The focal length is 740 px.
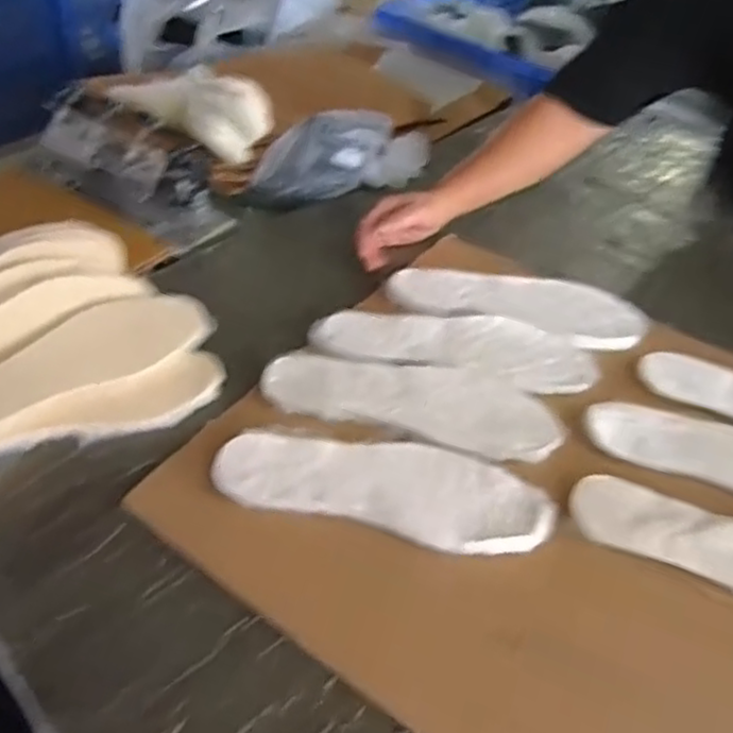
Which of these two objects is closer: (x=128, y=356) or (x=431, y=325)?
(x=128, y=356)

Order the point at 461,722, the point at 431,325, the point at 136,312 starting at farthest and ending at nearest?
the point at 431,325 > the point at 136,312 > the point at 461,722

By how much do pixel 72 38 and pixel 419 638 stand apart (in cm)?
261.7

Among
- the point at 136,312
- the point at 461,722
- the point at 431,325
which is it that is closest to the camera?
the point at 461,722

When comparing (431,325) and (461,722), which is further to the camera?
(431,325)

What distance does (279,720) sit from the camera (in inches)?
20.84

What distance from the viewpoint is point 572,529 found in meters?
0.650

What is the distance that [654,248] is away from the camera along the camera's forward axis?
3.183ft

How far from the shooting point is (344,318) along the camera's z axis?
31.69 inches

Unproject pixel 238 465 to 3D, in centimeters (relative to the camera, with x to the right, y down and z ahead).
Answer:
(-11.6, 8.6, 65.2)

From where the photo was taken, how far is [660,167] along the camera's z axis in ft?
3.765

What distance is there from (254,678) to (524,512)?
10.07 inches

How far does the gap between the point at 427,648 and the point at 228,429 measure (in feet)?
0.866

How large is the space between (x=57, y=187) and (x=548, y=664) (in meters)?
0.878

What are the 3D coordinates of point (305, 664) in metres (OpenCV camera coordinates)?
(-0.048, 0.220, 0.560)

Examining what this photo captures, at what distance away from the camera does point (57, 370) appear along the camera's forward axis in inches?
27.33

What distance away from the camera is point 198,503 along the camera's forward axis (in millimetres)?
638

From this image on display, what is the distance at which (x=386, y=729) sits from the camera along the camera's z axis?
534mm

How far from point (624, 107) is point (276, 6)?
2.875 feet

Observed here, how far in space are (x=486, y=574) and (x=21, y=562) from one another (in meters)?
0.377

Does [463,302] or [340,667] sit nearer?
[340,667]

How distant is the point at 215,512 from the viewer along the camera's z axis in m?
0.632

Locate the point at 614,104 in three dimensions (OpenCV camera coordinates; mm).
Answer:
(321, -348, 969)
